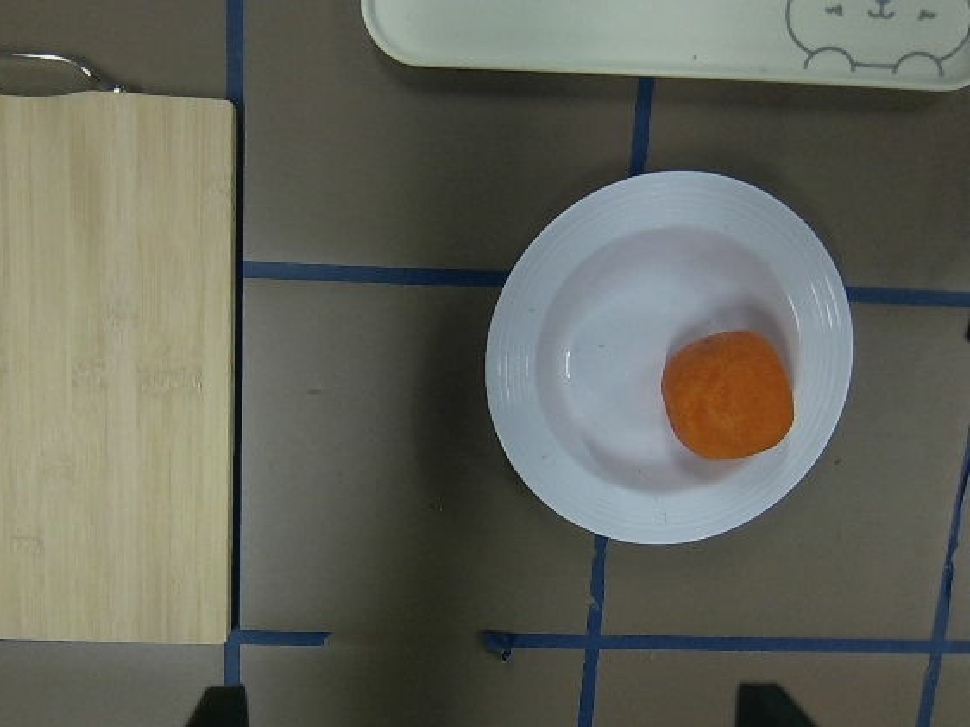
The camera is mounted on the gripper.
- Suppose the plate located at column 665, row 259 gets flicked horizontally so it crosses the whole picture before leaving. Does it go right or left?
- left
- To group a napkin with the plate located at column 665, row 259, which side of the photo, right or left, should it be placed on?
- right
